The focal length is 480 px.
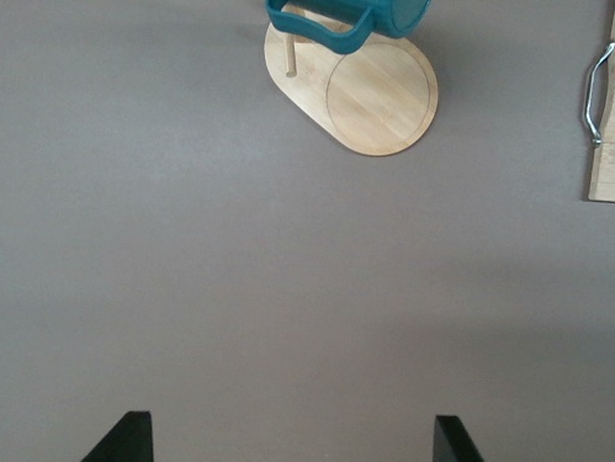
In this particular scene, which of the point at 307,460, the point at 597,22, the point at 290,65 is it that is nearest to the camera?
the point at 290,65

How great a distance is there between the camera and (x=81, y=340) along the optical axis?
626mm

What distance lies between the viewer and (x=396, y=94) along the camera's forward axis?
56.0cm

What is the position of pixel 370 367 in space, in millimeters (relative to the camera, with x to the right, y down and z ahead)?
(80, 174, 594)

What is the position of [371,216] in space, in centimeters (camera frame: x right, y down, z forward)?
(7.8, -1.7, 58.1)

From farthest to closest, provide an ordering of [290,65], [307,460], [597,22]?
[307,460] > [597,22] > [290,65]

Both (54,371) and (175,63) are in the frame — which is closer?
(175,63)

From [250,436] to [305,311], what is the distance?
0.186 m

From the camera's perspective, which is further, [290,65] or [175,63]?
[175,63]

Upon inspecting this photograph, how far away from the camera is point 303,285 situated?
0.595m

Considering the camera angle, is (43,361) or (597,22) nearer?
(597,22)

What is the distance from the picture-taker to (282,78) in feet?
1.881

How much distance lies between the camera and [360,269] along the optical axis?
1.926 ft

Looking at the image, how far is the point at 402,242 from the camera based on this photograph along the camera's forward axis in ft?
1.903

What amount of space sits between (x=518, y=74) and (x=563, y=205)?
16.2 cm

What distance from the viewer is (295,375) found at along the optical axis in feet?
1.981

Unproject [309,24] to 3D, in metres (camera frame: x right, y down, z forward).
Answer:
(0.002, -0.135, 0.320)

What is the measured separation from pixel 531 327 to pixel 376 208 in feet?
0.793

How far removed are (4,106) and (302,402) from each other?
0.527 meters

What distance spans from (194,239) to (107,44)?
25.5 centimetres

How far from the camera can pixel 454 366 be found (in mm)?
585

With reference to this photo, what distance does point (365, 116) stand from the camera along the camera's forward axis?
22.27 inches

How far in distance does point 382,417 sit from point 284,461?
14.4cm
